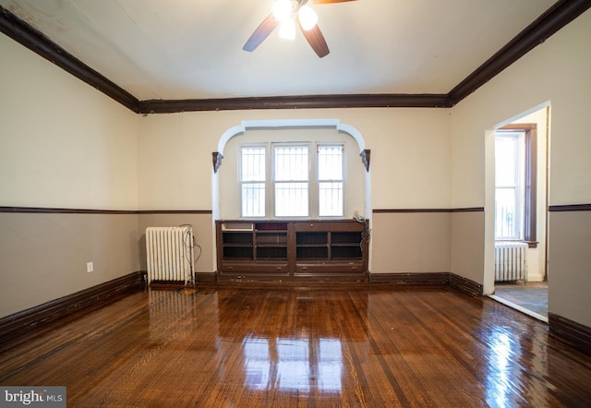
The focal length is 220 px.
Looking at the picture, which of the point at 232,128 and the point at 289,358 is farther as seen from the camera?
the point at 232,128

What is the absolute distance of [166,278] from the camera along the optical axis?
339cm

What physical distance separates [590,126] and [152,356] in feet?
12.8

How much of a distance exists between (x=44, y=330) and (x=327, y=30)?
3.93 m

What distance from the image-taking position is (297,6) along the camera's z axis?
5.59 feet

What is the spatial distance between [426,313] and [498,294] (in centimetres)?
138

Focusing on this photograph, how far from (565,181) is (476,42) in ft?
5.26

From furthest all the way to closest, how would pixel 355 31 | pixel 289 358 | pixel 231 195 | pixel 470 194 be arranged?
pixel 231 195
pixel 470 194
pixel 355 31
pixel 289 358

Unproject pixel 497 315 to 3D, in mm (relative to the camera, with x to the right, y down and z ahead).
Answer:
(2160, 1191, 2400)

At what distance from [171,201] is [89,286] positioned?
1.46m

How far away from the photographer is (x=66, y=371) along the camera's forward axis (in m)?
1.58

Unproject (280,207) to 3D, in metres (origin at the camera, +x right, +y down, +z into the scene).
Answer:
(-0.28, 0.06, 4.12)

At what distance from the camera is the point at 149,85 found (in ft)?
10.2

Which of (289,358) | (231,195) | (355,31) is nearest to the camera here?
(289,358)

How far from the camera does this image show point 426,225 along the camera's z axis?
136 inches

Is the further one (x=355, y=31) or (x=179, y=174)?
(x=179, y=174)

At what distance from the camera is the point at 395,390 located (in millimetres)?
1393

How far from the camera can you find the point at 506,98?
2.54 m

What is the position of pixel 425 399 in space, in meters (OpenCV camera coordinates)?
(0.77, 1.15, 1.32)

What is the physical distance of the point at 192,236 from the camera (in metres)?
3.49

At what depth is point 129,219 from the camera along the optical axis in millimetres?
3473

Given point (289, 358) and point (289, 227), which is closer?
point (289, 358)

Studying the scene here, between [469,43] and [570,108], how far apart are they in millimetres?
1100
